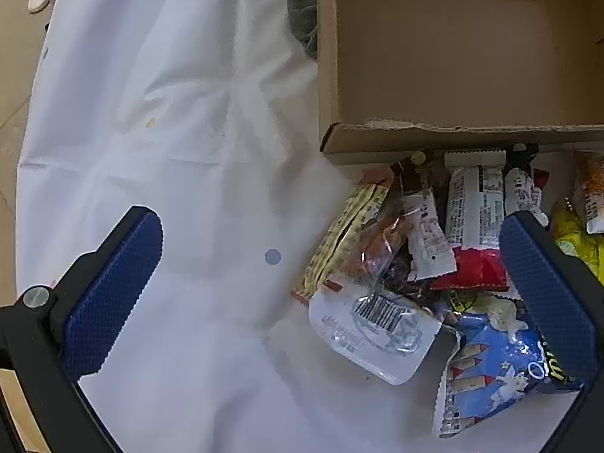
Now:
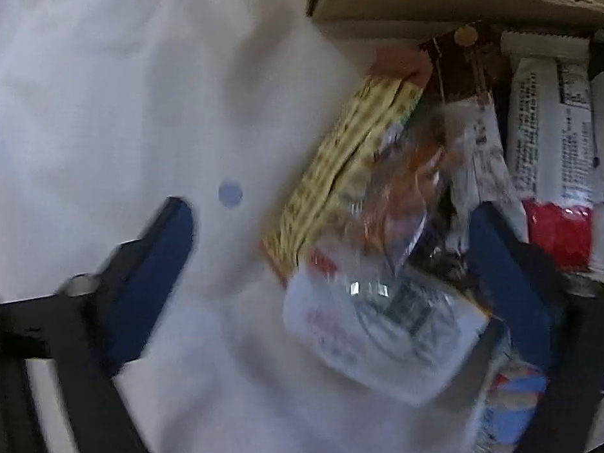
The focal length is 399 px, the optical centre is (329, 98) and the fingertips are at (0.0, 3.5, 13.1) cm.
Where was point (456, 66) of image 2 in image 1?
[411, 175]
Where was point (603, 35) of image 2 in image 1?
[520, 146]
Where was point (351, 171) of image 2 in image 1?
[348, 235]
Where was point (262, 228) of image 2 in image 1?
[293, 279]
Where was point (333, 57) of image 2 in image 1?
[337, 176]
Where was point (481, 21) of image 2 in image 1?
[429, 148]
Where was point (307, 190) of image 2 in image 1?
[322, 251]
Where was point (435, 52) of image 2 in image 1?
[399, 169]
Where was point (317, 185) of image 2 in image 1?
[327, 247]
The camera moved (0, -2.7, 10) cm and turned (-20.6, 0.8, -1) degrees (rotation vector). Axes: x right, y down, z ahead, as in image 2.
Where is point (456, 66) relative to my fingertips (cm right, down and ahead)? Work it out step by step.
Match in image 1: (411, 175)
Lens distortion: small
Without the rotation = (411, 175) rotated by (20.6, -0.8, 1) degrees = (405, 31)
Shift in x = 405 − 456 = -51 px
Pixels from centre = 405 − 329 = 76 px
Depth = (focal length × move right − pixels from centre × move ahead) / shift = (399 × 0 − 76 × 10) / (-51) = (0 − 760) / (-51) = -760 / (-51) = 14.9 cm
Right of the camera ≈ 4.9 cm
Down from the camera ≈ -1.3 cm
Offset = (right, down, depth) − fingertips = (4.9, -1.3, 14.9) − (0.0, 3.5, 13.1) = (4.9, -4.8, 1.8) cm
Would closing now pinch that exact spot? no
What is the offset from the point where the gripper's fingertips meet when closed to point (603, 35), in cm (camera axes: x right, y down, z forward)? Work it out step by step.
Match in image 1: (520, 146)
Lens distortion: too large to triangulate
Estimated depth ≈ 15.3 cm
Right of the camera ≈ 12.9 cm
Down from the camera ≈ -3.0 cm
Offset = (right, down, depth) − fingertips = (12.9, -3.0, 15.3) − (0.0, 3.5, 13.1) = (12.9, -6.5, 2.2) cm
Would closing now pinch that exact spot? no
